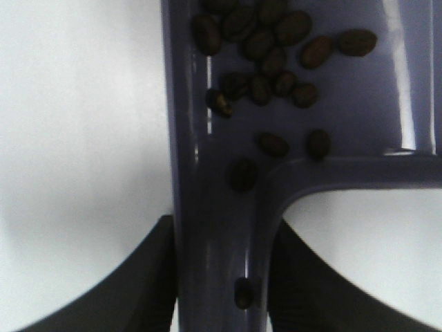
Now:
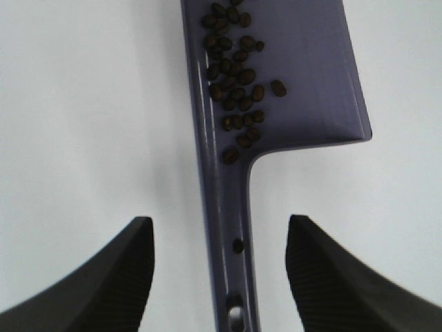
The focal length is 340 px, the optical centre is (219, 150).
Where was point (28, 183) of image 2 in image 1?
[53, 183]
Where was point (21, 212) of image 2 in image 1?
[36, 230]
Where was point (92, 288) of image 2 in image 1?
on the gripper
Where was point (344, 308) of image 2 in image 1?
on the gripper
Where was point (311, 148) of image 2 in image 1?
out of view
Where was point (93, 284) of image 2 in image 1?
on the gripper
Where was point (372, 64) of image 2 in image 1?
out of view
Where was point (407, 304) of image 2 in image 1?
on the gripper
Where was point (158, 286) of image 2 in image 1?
out of view
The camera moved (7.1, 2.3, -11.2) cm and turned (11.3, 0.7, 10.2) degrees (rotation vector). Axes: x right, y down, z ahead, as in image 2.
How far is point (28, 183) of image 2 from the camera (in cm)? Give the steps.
In image 1: (53, 183)
Lens distortion: small
Corrected for the turn = (53, 183) rotated by (-11.3, -0.7, -10.2) degrees = (55, 285)
Parallax in y = 285 − 183 = 102 px
Pixels from centre = 285 − 150 = 135 px
Depth = (focal length × move down − pixels from centre × move ahead) ÷ parallax = (340 × 2.3 − 135 × (-11.2)) ÷ 102 = (782 − (-1512)) ÷ 102 = 2294 ÷ 102 = 22.5 cm
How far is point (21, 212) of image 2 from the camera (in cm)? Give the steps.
In image 1: (36, 230)
Lens distortion: small
Corrected for the turn = (36, 230) rotated by (-11.3, -0.7, -10.2) degrees = (40, 341)
Parallax in y = 341 − 212 = 129 px
Pixels from centre = 341 − 150 = 191 px
Depth = (focal length × move down − pixels from centre × move ahead) ÷ parallax = (340 × 2.3 − 191 × (-11.2)) ÷ 129 = (782 − (-2139.2)) ÷ 129 = 2921.2 ÷ 129 = 22.6 cm
